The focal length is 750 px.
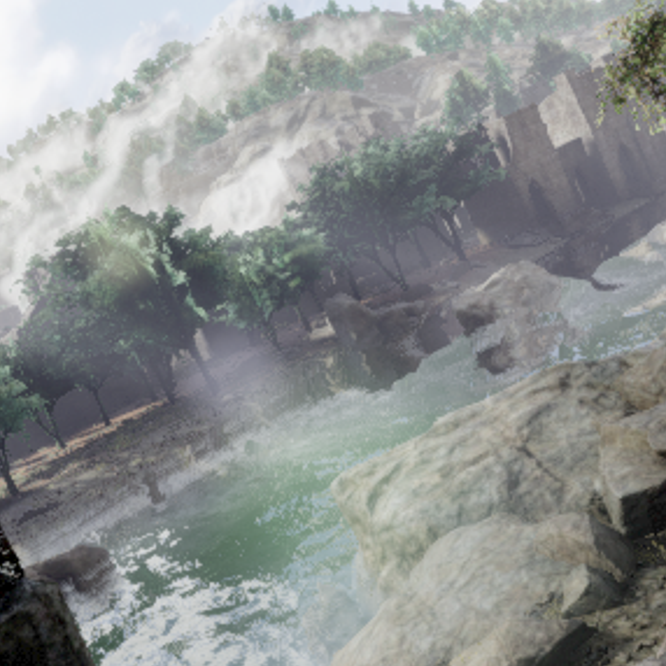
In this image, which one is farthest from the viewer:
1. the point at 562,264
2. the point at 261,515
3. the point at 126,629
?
the point at 562,264

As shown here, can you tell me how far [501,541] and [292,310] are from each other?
57.3 meters

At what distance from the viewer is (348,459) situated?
3062 cm

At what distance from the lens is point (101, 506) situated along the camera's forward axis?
3130cm

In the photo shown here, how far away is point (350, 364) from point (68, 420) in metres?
22.0

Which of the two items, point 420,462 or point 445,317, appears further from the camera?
point 445,317

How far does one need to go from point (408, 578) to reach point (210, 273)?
102 feet

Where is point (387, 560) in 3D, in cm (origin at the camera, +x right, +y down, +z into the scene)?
(97, 475, 1648)

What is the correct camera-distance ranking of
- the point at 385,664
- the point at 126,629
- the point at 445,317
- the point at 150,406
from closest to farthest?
1. the point at 385,664
2. the point at 126,629
3. the point at 150,406
4. the point at 445,317

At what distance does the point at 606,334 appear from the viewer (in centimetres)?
3704

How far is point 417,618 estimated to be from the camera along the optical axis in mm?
11802

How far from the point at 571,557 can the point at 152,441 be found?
29.3 meters

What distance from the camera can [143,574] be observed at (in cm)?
2320

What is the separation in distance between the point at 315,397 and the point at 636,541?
2879 cm

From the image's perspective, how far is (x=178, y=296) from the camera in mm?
42996

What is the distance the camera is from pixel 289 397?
40.9 metres

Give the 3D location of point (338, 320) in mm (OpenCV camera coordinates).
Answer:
(-27, -852, 48610)

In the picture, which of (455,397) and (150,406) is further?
(150,406)

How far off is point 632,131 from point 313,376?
46.9 meters

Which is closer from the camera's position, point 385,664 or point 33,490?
point 385,664

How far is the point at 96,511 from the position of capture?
30936 millimetres

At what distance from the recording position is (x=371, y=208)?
57.1 m

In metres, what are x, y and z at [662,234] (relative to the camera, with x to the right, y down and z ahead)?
(18.83, -6.02, 49.68)
